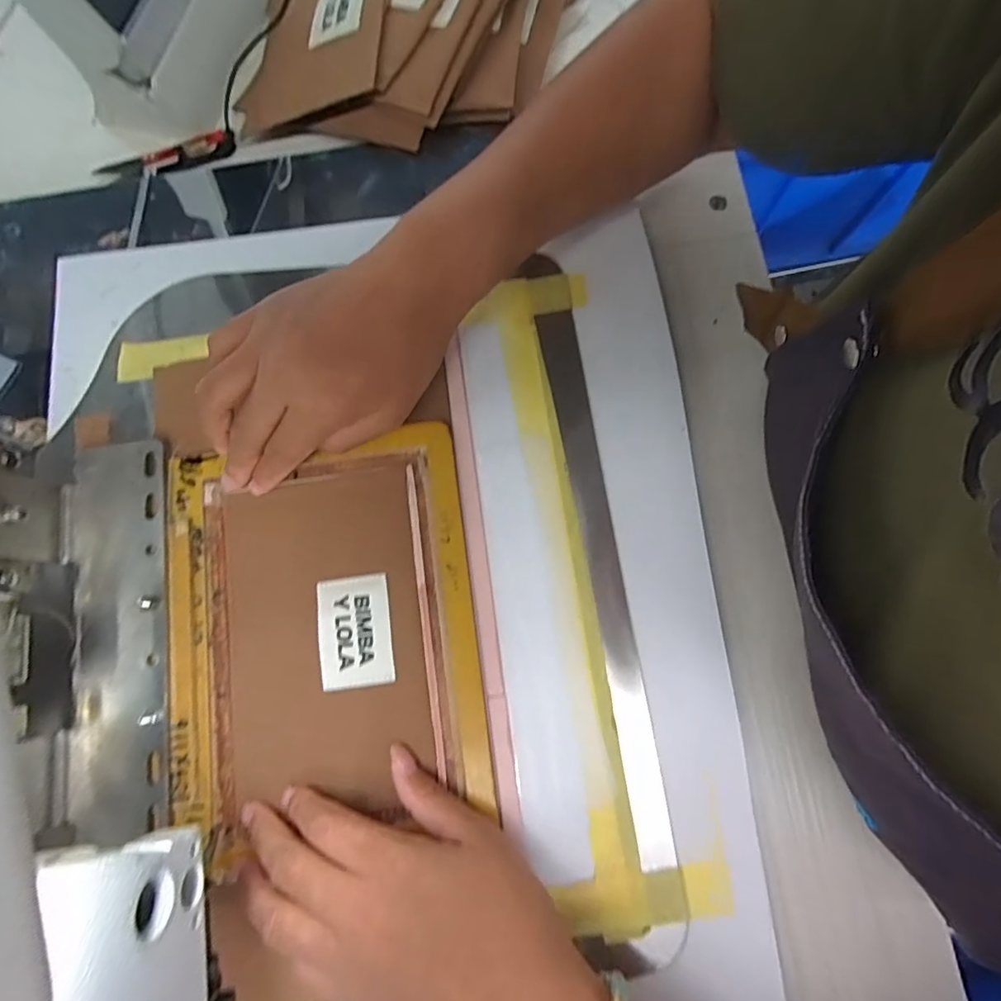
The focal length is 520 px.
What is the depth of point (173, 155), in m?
0.37
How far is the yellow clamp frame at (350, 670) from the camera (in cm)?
28.6
